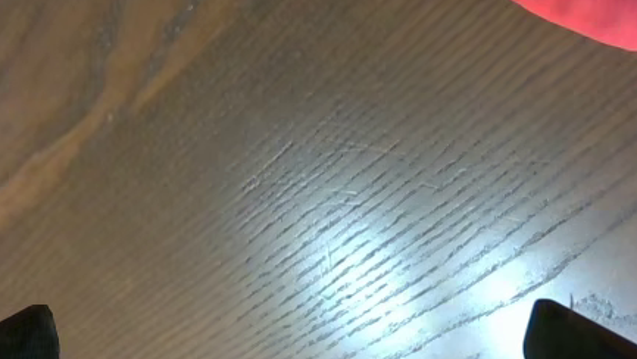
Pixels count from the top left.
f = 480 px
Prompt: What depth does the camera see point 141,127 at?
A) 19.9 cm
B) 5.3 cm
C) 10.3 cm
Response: A)

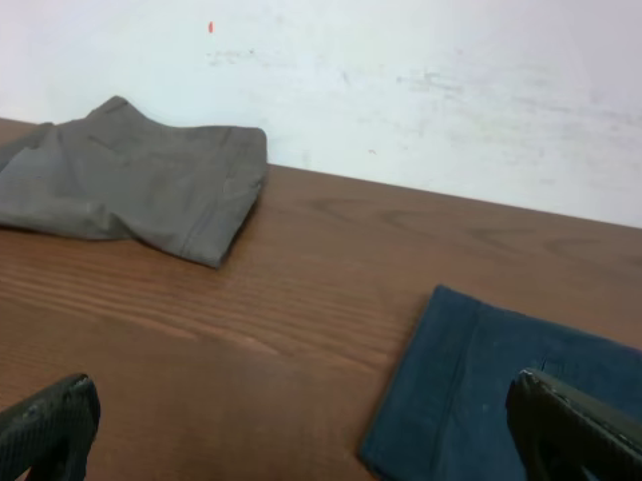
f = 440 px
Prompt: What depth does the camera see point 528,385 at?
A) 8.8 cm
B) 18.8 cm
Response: A)

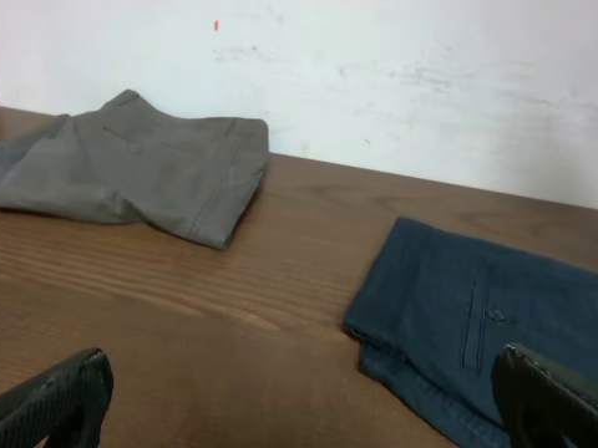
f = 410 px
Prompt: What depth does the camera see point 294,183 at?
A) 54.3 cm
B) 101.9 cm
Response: A)

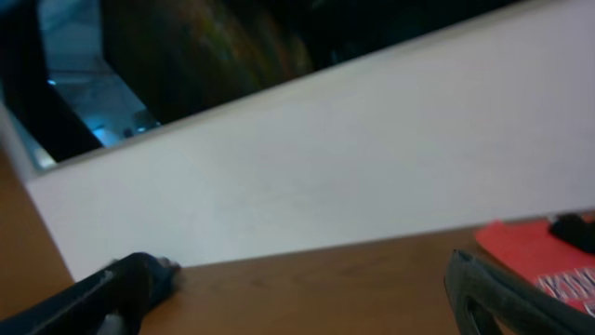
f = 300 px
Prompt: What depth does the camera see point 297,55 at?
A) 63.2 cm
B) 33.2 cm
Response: A)

